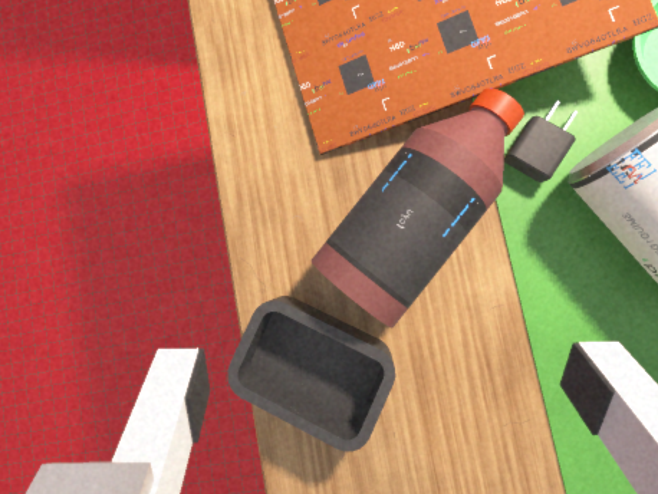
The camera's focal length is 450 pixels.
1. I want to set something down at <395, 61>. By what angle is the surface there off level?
approx. 12 deg
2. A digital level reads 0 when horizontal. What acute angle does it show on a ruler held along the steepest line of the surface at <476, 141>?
approx. 33 deg
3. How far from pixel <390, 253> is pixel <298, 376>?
approx. 11.9 cm
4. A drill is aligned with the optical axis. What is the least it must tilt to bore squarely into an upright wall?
approx. 85 deg
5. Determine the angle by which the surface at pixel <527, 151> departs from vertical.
approx. 89 deg
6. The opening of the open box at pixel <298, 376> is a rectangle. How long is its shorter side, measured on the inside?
approx. 5.1 cm
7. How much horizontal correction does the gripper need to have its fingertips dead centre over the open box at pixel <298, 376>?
approx. 5.6 cm
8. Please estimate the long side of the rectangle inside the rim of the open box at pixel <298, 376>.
approx. 8.2 cm
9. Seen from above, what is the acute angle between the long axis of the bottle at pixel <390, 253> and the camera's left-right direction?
approx. 51 deg
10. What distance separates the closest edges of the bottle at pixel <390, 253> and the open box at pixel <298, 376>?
approx. 1.5 cm
